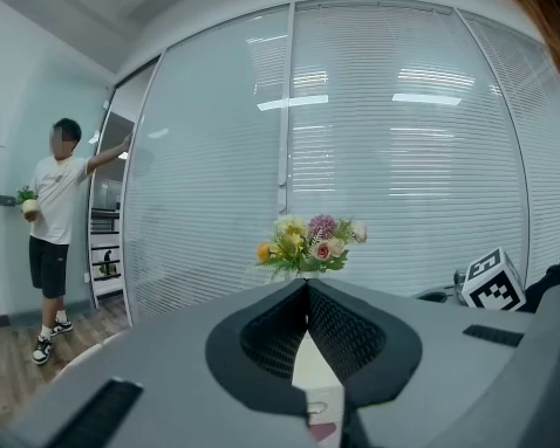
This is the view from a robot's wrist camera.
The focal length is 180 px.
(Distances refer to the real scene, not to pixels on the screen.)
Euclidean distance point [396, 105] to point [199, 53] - 122.3 centimetres
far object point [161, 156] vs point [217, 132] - Point [161, 156]
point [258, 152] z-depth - 67.5 centimetres
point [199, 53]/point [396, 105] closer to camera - Point [396, 105]
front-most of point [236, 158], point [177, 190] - Point [236, 158]
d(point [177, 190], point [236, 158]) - 35.5 centimetres
